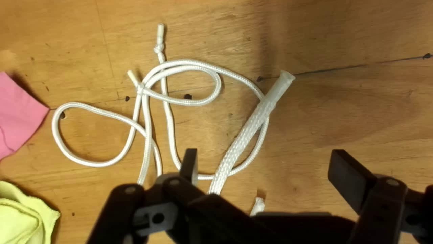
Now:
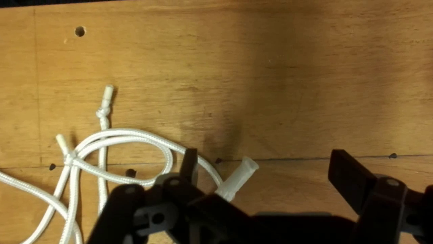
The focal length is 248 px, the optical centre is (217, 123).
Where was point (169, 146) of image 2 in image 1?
[217, 70]
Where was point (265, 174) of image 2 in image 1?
[300, 86]
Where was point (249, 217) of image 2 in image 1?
on the gripper
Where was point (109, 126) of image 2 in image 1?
[165, 60]
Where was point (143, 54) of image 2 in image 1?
out of view
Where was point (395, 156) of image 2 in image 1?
[429, 55]
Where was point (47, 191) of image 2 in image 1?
[128, 117]
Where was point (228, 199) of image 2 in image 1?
[270, 108]
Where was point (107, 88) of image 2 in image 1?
[159, 26]
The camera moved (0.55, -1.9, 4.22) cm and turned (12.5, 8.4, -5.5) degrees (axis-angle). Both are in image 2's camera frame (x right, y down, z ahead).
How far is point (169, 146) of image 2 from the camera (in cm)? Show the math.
In image 1: (217, 70)
Lens distortion: small
Without the rotation = (217, 70) rotated by (-12.5, -8.4, 5.5) degrees = (183, 123)
Parallax in y = 123 - 146 = -23 px
Pixels from centre = 123 - 123 = 0 px
Depth = (focal length * move down - pixels from centre * move ahead) / parallax = (248 * (-1.9) - 0 * 4.22) / (-23) = (-471.2 - 0) / (-23) = -471.2 / (-23) = 20.5 cm
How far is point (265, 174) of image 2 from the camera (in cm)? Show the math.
In image 1: (300, 86)
Lens distortion: small
Without the rotation = (300, 86) rotated by (-12.5, -8.4, 5.5) degrees = (261, 147)
Parallax in y = 147 - 174 = -27 px
Pixels from centre = 147 - 123 = 24 px
Depth = (focal length * move down - pixels from centre * move ahead) / parallax = (248 * (-1.9) - 24 * 4.22) / (-27) = (-471.2 - 101.28) / (-27) = -572.48 / (-27) = 21.2 cm
